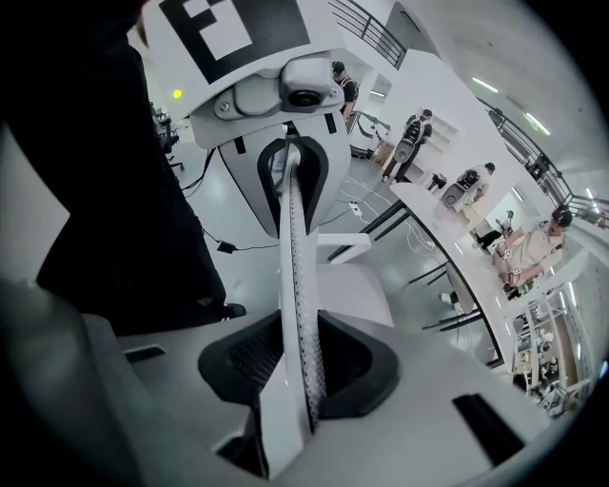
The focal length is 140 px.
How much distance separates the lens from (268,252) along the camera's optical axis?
3.750 ft

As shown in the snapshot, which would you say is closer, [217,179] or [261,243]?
[261,243]

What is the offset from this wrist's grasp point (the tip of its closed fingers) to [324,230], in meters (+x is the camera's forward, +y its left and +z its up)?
(1.283, -0.208, 0.164)

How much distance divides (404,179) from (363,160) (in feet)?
4.459

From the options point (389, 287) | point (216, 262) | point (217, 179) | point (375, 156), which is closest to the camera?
point (216, 262)

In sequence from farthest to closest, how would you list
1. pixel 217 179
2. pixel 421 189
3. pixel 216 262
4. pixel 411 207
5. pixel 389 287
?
1. pixel 217 179
2. pixel 389 287
3. pixel 216 262
4. pixel 421 189
5. pixel 411 207

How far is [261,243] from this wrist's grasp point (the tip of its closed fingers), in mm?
1118

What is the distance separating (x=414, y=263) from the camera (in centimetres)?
146.0

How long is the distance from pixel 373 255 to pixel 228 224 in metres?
1.418

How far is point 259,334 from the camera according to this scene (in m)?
0.076

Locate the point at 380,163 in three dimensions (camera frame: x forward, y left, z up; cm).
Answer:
(351.1, -215.2, 224.2)

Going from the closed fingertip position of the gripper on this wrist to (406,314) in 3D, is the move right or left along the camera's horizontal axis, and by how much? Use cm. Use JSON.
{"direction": "right", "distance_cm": 91.4}

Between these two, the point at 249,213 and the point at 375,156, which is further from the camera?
the point at 375,156

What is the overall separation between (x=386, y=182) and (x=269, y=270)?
10.434 ft

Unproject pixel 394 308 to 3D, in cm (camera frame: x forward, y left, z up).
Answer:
(105.3, -77.3, -57.3)

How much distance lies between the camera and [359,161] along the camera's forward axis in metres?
3.195

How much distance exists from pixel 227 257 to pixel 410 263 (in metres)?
1.882

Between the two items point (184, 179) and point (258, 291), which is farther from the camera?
point (184, 179)

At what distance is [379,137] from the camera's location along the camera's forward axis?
123.80 inches

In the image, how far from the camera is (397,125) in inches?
115.52

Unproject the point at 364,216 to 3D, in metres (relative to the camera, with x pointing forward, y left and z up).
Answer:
(1.722, -0.765, 0.323)

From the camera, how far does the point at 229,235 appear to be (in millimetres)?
1144

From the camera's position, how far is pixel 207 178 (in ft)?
4.881

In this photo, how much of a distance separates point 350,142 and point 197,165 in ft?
11.106

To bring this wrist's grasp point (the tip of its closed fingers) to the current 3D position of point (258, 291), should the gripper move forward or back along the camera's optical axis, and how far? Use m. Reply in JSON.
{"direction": "forward", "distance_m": 0.841}

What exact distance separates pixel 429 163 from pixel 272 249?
4187 millimetres

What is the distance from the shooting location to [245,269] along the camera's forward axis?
101.7 centimetres
